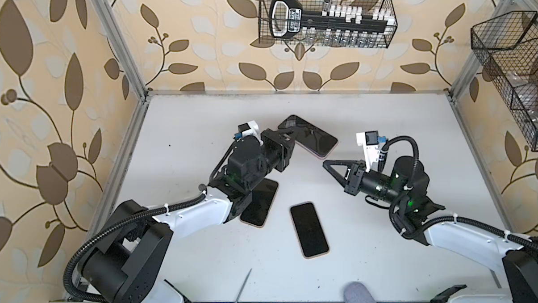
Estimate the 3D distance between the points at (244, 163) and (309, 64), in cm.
63.0
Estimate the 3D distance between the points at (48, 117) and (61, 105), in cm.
7.0
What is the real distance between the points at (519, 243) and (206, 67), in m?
1.01
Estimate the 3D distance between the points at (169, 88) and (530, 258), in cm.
115.9
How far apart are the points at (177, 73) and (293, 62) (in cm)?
42.8
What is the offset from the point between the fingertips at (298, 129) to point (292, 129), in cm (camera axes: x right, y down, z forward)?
-1.5, -0.1, -1.1
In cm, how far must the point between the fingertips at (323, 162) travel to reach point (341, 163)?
5.2
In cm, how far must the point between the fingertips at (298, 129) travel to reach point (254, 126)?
10.9
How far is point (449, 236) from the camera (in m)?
0.58
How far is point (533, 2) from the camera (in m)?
0.87
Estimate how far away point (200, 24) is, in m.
1.04
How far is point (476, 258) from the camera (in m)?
0.54
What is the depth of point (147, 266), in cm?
44.4
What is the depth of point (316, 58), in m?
1.14
